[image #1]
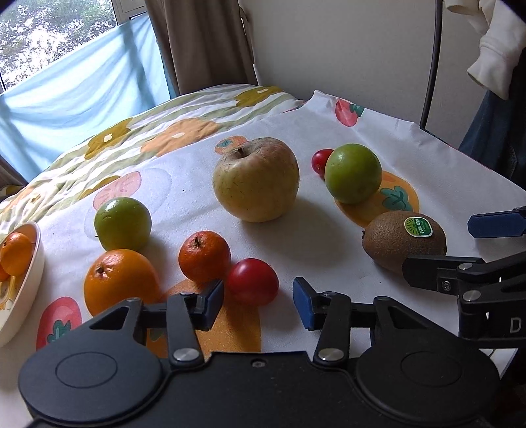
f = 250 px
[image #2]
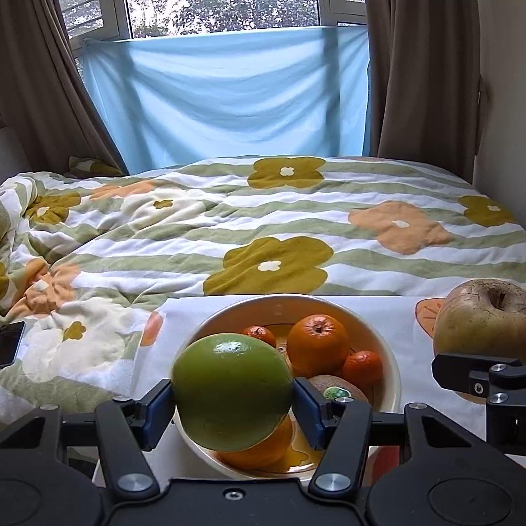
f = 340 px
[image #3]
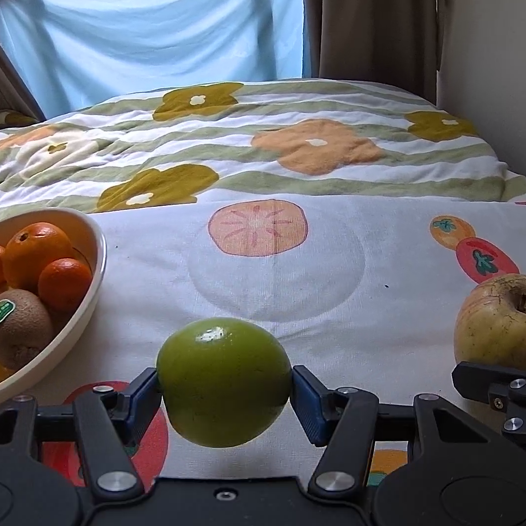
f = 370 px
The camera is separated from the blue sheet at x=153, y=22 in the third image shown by 116.5 cm.
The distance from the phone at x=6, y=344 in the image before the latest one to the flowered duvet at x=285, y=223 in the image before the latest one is 75.5 cm.
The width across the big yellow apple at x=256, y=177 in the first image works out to 7.0 cm.
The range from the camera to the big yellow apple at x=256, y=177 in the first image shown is 17.4 cm.
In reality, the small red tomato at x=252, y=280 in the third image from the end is 3.4 cm wide.
